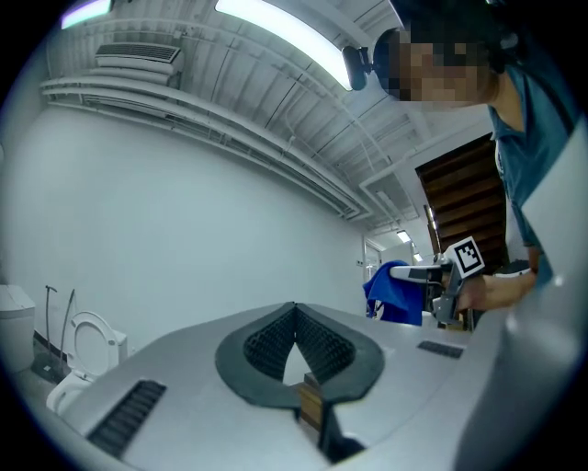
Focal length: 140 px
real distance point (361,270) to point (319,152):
2.1 m
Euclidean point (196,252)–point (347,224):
2.3 m
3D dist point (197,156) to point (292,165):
1.0 m
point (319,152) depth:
1.6 m
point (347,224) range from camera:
2.4 m
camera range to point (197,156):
1.2 m
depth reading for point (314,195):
2.1 m
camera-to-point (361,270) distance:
2.3 m
